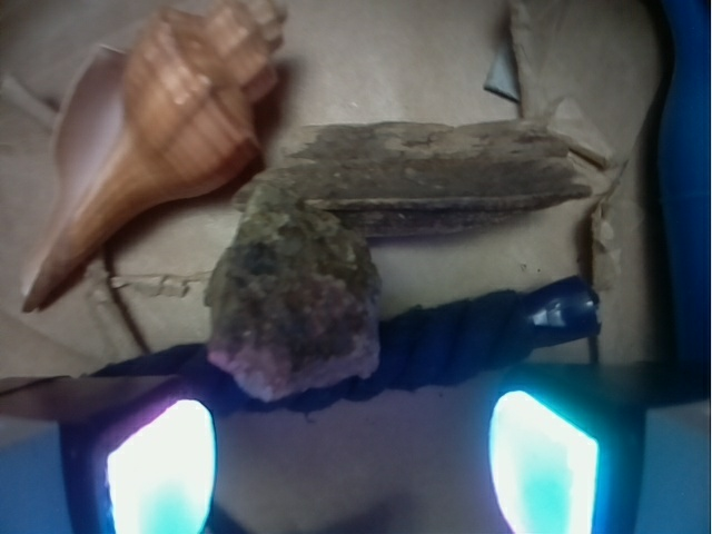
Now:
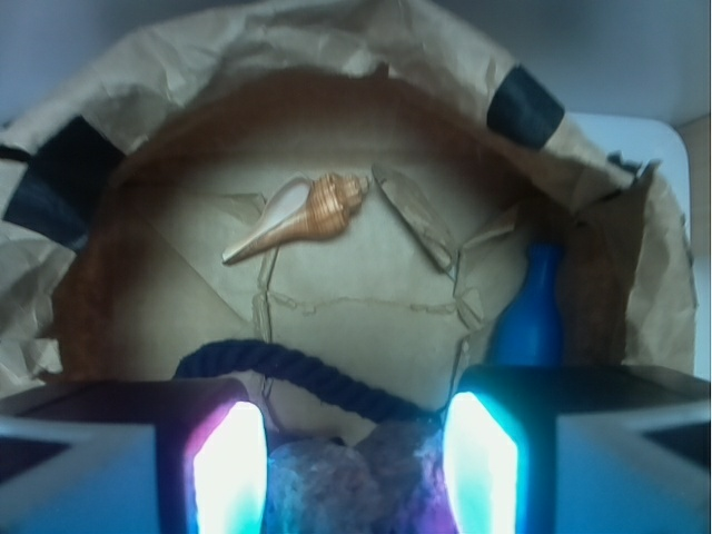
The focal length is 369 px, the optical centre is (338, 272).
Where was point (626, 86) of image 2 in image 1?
out of view
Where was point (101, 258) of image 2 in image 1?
out of view
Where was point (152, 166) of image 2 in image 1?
out of view
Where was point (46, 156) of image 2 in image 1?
out of view
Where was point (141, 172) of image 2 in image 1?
out of view
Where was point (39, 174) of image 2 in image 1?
out of view
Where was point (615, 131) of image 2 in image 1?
out of view
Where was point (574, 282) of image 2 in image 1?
out of view
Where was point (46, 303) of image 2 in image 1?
out of view
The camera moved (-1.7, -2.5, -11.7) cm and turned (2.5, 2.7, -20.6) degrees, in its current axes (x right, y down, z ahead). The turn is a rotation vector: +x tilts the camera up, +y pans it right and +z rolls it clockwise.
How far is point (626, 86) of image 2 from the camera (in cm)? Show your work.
Same point in image 1: out of view, so can't triangulate
Estimated depth: about 16.5 cm
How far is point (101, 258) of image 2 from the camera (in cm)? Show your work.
Same point in image 1: out of view, so can't triangulate
Estimated depth: about 19.6 cm
